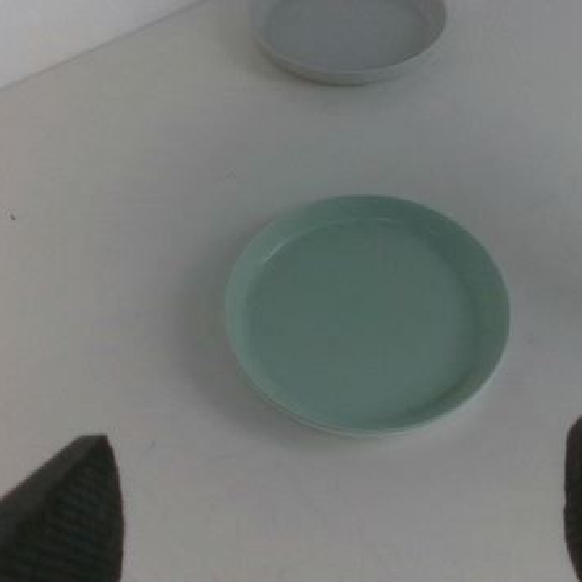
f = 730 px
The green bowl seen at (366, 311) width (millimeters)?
Maybe 180 mm.
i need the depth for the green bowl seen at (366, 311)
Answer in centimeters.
About 48.6 cm from the camera.
